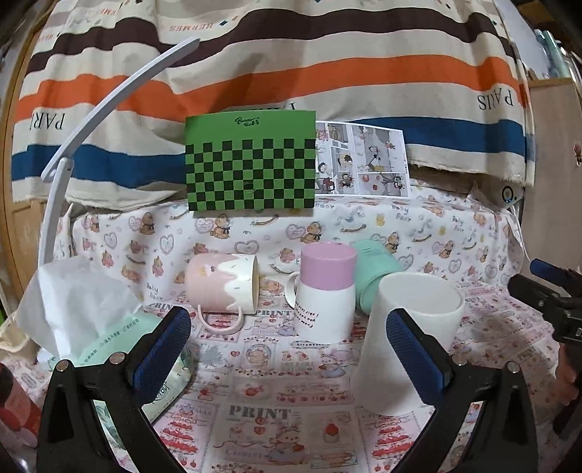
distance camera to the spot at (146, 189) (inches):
13.5
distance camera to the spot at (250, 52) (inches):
11.2
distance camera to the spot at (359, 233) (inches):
13.6
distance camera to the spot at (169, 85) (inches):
11.8
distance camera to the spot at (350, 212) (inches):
13.2
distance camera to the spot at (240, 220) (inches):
12.7
